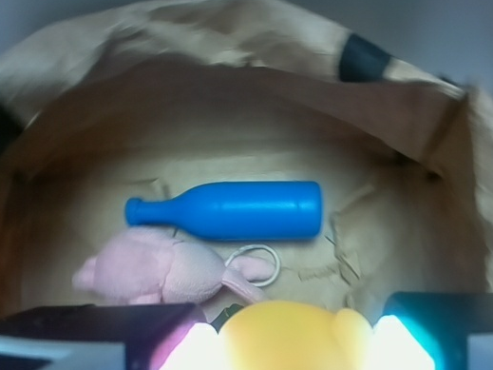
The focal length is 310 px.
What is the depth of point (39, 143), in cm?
15.5
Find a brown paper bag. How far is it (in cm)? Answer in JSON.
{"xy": [230, 94], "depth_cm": 17.5}
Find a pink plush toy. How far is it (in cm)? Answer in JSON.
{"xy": [160, 270], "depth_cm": 15.1}
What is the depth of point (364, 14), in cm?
14.8
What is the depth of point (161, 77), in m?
0.147
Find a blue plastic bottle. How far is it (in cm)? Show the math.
Pixel: (230, 211)
Opposite edges: (124, 211), (322, 211)
Span in pixels = 322 - 124 = 198 px
Real span: about 11.2 cm
Depth = focal length * real span / span in pixels = 310 * 11.2 / 198 = 17.5 cm
